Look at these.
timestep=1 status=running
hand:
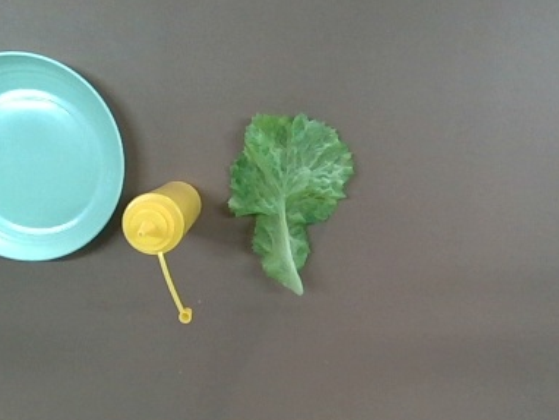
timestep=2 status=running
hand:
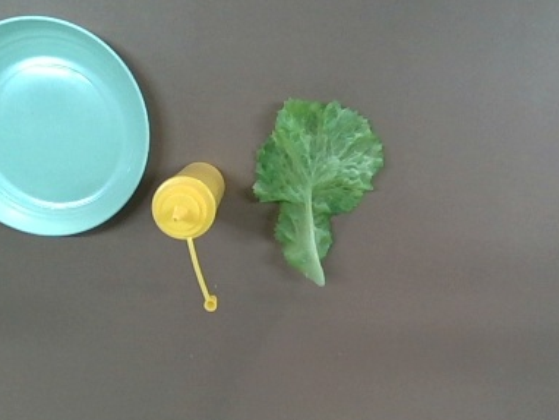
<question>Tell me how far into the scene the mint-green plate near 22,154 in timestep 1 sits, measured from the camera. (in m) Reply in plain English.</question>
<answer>Roughly 0.564 metres.</answer>
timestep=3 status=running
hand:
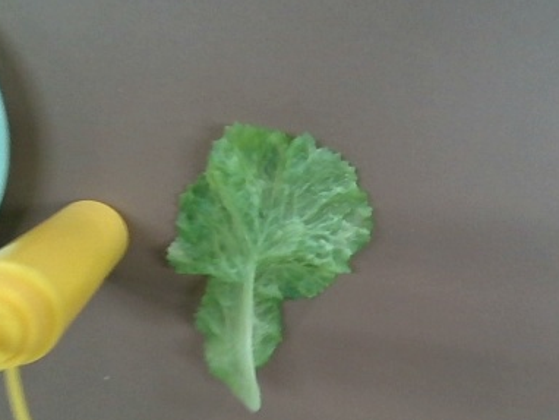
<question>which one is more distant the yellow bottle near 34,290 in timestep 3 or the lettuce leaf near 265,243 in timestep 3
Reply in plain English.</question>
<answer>The lettuce leaf sits farther back.</answer>
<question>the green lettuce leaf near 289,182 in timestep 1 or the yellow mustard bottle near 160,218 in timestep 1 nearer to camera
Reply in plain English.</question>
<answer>The yellow mustard bottle is the nearer one.</answer>
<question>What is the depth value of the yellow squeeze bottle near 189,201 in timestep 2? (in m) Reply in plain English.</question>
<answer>Around 0.412 metres.</answer>
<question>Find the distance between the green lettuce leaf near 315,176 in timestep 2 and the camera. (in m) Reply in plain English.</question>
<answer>Around 0.540 metres.</answer>
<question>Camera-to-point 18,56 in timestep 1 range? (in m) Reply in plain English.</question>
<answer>Looks like 0.535 metres.</answer>
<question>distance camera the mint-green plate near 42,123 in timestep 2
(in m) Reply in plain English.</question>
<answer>Somewhere near 0.546 metres.</answer>
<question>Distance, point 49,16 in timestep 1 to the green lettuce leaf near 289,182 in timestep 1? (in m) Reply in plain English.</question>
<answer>They're about 0.278 metres apart.</answer>
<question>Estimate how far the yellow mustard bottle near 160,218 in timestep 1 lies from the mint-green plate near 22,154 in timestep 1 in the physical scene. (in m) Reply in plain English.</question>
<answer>Best guess: 0.227 metres.</answer>
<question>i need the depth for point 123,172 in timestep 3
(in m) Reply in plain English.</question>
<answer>It's about 0.354 metres away.</answer>
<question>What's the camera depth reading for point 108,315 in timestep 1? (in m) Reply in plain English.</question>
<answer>0.592 metres.</answer>
